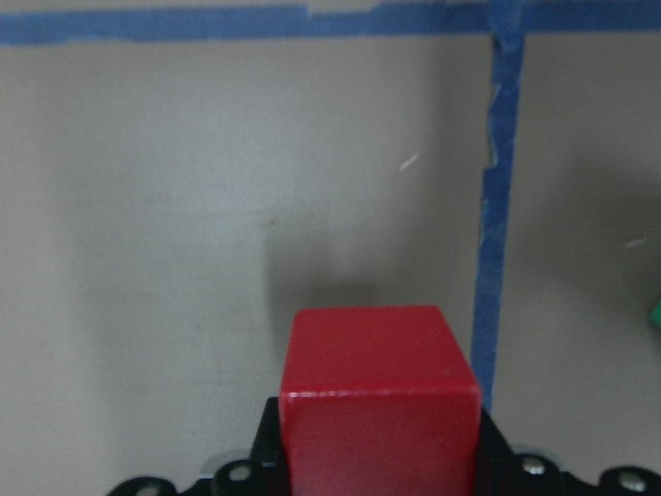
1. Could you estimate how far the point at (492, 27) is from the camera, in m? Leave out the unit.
0.155
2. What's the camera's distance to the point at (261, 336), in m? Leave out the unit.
0.190
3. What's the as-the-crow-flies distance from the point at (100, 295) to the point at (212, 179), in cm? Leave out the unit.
6.4
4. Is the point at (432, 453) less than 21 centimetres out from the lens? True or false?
true
